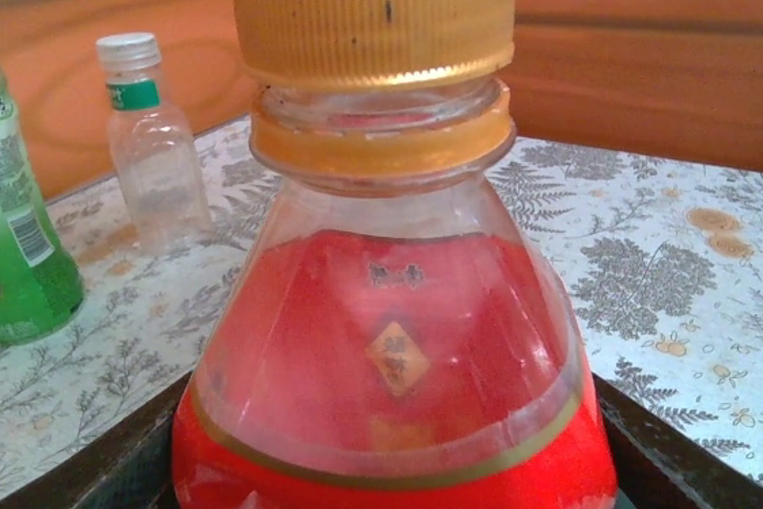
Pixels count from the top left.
Q: Packing a shelf left to right in the order shown in the photo, does the green bottle at [18, 283] go in before or after the red bottle at [389, 388]?
A: Before.
Q: Suppose the red bottle at [389, 388] and the green bottle at [18, 283] trade spots. Would the red bottle at [389, 388] then be the one farther right in the image?
A: No.
Q: Is the sign of range_to(the red bottle at [389, 388]) minus range_to(the green bottle at [18, 283]) negative or positive?
A: Negative.
Q: Would a camera move just long enough to touch the red bottle at [389, 388] be too short to touch the green bottle at [18, 283]?
A: Yes.
